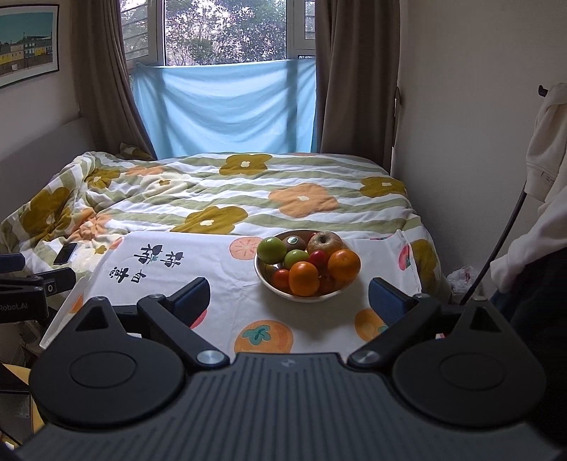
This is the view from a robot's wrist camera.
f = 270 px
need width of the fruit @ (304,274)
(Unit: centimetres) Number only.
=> 4.9
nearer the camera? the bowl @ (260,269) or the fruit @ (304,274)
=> fruit
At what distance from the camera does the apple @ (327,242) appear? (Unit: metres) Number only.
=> 0.493
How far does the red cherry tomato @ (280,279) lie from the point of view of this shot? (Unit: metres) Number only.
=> 0.455
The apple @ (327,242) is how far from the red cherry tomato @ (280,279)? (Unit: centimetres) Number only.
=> 11.4
